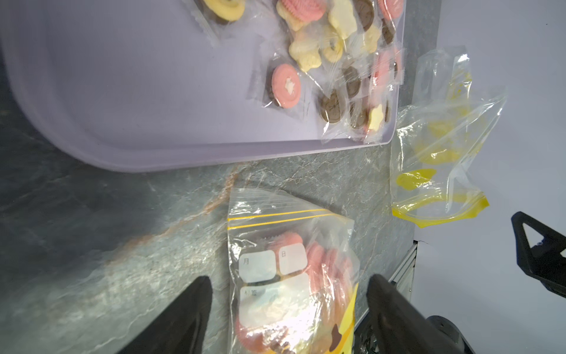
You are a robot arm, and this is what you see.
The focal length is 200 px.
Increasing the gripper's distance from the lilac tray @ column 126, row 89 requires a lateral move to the right.
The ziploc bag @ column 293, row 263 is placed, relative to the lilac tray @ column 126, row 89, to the right in this shot.
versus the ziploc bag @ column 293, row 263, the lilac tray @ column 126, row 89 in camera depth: closer
